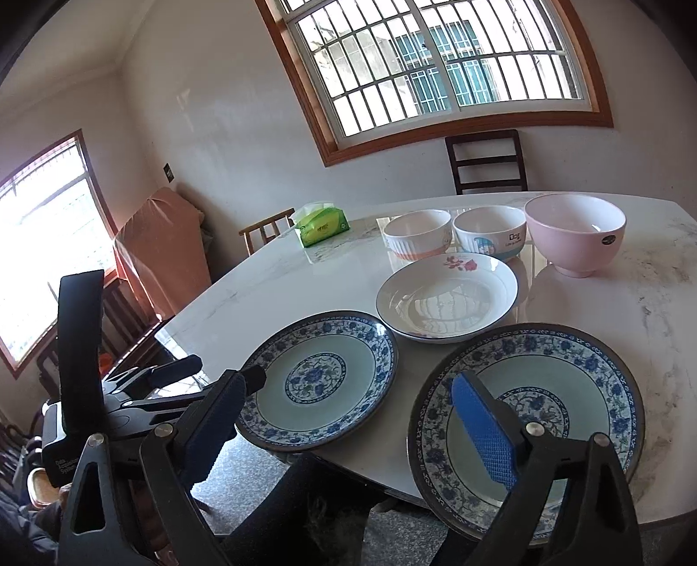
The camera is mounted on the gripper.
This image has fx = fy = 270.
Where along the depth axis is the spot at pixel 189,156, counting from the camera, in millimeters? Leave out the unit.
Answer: 1937
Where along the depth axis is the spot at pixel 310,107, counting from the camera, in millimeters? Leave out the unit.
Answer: 1265
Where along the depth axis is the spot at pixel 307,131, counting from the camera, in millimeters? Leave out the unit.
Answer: 1371
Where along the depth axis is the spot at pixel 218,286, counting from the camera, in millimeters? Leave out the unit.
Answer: 717
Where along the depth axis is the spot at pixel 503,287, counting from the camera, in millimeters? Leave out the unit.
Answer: 285
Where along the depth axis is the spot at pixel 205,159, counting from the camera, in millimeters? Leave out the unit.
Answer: 1864
